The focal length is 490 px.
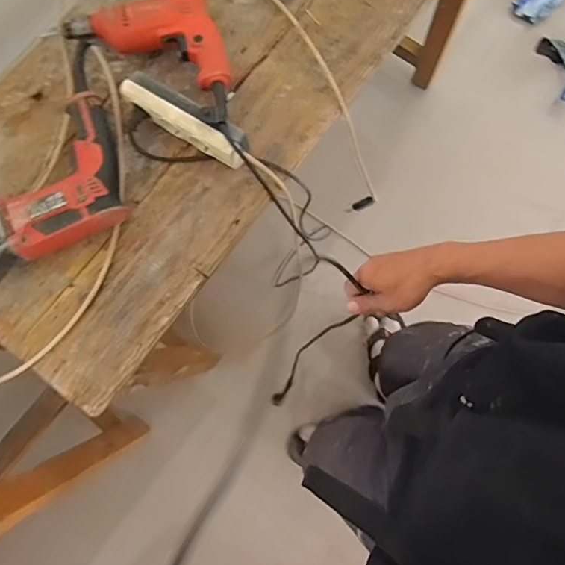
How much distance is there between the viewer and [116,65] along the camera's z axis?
2.467 ft

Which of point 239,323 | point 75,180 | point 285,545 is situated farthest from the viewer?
point 239,323

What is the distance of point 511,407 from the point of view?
1.197 ft

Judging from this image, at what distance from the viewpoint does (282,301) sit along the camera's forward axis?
63.11 inches

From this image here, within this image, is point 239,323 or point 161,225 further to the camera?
point 239,323

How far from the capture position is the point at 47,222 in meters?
0.67

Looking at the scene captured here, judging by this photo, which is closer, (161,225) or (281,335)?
(161,225)

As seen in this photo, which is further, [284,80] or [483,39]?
[483,39]

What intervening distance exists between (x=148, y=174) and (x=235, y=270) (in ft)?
2.78

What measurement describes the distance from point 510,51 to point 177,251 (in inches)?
53.98

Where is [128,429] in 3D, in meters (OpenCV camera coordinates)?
(-0.379, 0.362, 1.310)

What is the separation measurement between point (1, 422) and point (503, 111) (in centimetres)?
175.0

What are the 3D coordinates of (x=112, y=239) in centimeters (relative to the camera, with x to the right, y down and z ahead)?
(-24.0, -6.3, 72.4)

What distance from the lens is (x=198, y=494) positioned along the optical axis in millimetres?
1434

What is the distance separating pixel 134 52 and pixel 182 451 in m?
1.07

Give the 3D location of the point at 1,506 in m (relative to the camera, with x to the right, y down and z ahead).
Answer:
(-0.388, 0.308, 0.755)

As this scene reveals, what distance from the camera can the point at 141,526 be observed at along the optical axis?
1416 mm

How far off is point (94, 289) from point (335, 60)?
0.49 m

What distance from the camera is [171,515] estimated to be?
1.43 meters

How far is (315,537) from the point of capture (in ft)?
4.61

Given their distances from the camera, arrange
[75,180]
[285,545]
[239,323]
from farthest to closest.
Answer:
[239,323]
[285,545]
[75,180]

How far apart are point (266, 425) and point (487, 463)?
1244 millimetres

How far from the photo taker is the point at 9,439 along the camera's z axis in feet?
4.27
